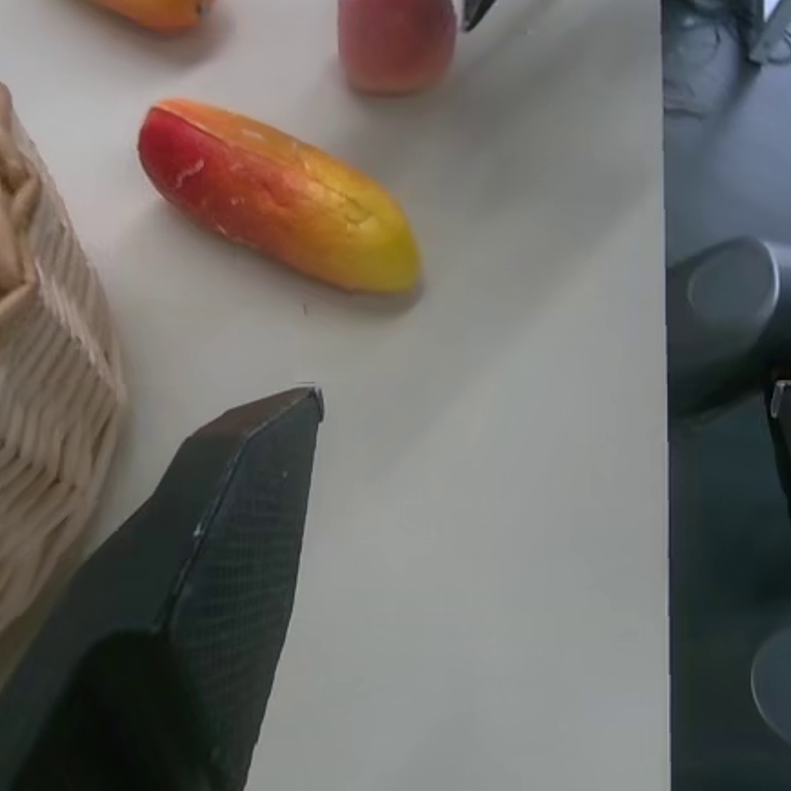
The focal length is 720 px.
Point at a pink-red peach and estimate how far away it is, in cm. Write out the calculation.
Location: (399, 19)
Opposite edges: (339, 20), (455, 20)
Apparent size = 455 − 339 = 116 px
Physical size ≈ 5.0 cm
Distance = focal length × physical size ÷ apparent size = 720 × 5.0 ÷ 116 = 31.0 cm
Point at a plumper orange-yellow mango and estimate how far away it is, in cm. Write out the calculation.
Location: (244, 180)
Opposite edges: (140, 133), (419, 259)
Apparent size = √((419 − 140)² + (259 − 133)²) = 306 px
Physical size ≈ 11.2 cm
Distance = focal length × physical size ÷ apparent size = 720 × 11.2 ÷ 306 = 26.4 cm
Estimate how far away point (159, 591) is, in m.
0.06
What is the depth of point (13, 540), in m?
0.18
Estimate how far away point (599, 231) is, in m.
0.31
